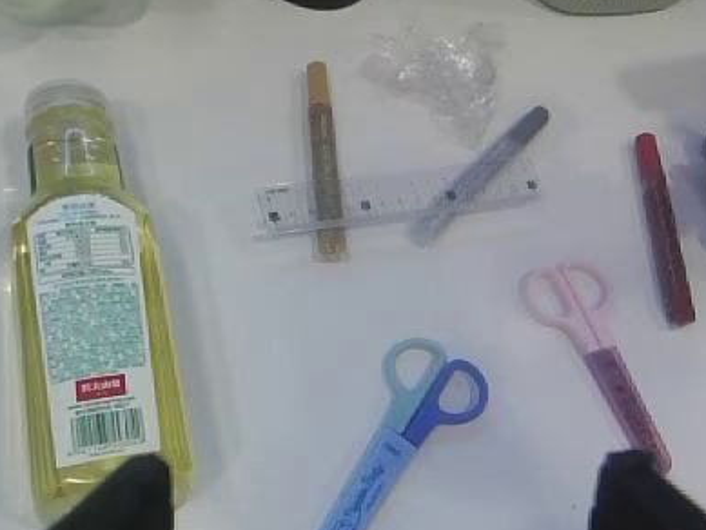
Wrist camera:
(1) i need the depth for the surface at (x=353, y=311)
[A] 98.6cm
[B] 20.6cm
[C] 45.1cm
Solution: C
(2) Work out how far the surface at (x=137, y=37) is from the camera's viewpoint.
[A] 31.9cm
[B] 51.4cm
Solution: B
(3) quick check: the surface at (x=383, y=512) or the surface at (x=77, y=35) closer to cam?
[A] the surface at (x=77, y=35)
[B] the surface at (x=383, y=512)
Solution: B
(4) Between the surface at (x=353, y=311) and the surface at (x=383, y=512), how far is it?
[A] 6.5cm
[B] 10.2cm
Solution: B
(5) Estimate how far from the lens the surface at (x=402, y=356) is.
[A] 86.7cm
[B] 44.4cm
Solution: B
